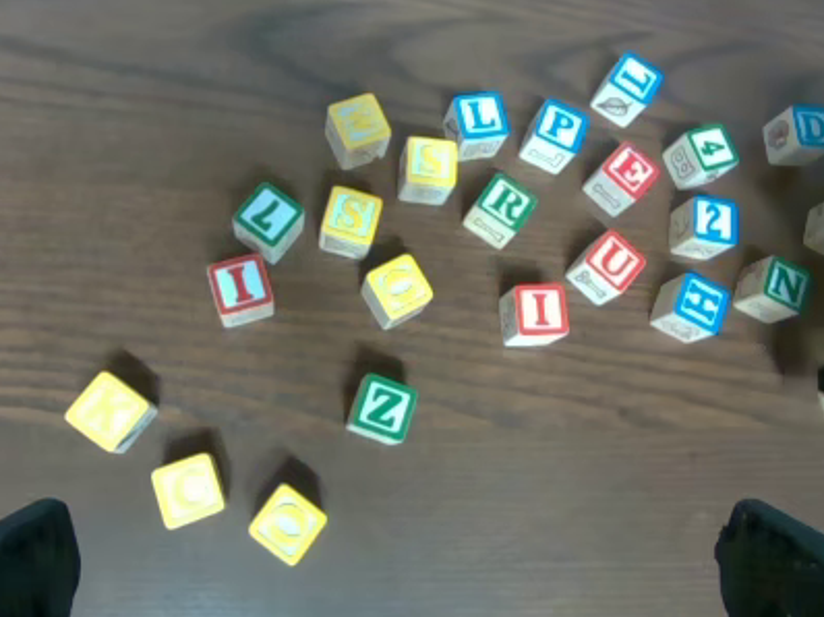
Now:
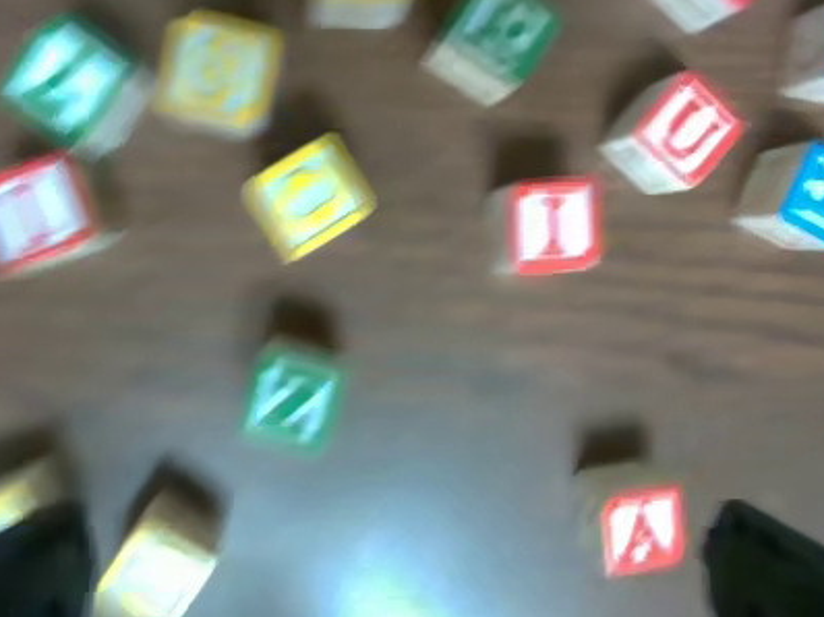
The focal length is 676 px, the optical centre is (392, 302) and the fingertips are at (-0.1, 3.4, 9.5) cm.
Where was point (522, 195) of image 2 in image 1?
[522, 290]
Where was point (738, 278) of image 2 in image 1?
[658, 360]
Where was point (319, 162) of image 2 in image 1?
[407, 265]
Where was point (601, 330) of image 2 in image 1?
[574, 388]
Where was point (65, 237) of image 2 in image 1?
[257, 299]
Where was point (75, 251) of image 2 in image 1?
[259, 311]
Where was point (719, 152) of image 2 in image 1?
[635, 272]
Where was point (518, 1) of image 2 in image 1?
[515, 188]
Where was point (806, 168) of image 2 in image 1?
[686, 286]
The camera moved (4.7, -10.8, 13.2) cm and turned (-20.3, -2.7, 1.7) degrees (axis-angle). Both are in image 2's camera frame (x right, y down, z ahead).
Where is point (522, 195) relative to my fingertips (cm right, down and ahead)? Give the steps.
In image 1: (522, 290)
Lens distortion: small
With the camera's turn undone = (522, 290) rotated by (20.3, 2.7, -1.7) degrees = (563, 32)
Parallax in y = 32 - 195 = -163 px
Pixels from centre = 32 - 302 = -270 px
Depth = (focal length * move down - pixels from centre * move ahead) / parallax = (676 * (-10.8) - (-270) * 13.2) / (-163) = (-7300.8 - (-3564)) / (-163) = -3736.8 / (-163) = 22.9 cm
Right of the camera = (x - centre x) * depth / focal length = (522 - 392) * 22.9 / 676 = 4.4 cm
Down from the camera = (y - centre y) * depth / focal length = (195 - 302) * 22.9 / 676 = -3.6 cm
From the fingertips = (right, down, depth) - fingertips = (4.4, -3.6, 22.9) - (-0.1, 3.4, 9.5) = (4.5, -7.0, 13.4) cm
Between the fingers? no
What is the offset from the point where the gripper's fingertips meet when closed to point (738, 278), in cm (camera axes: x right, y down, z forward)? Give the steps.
In image 1: (658, 360)
Lens distortion: small
With the camera's turn undone = (658, 360) rotated by (20.3, 2.7, -1.7) degrees = (704, 105)
Parallax in y = 105 - 278 = -173 px
Pixels from centre = 105 - 302 = -197 px
Depth = (focal length * move down - pixels from centre * move ahead) / parallax = (676 * (-10.8) - (-197) * 13.2) / (-173) = (-7300.8 - (-2600.4)) / (-173) = -4700.4 / (-173) = 27.2 cm
Right of the camera = (x - centre x) * depth / focal length = (738 - 392) * 27.2 / 676 = 13.9 cm
Down from the camera = (y - centre y) * depth / focal length = (278 - 302) * 27.2 / 676 = -1.0 cm
From the fingertips = (right, down, depth) - fingertips = (13.9, -1.0, 27.2) - (-0.1, 3.4, 9.5) = (14.0, -4.4, 17.7) cm
Between the fingers? no
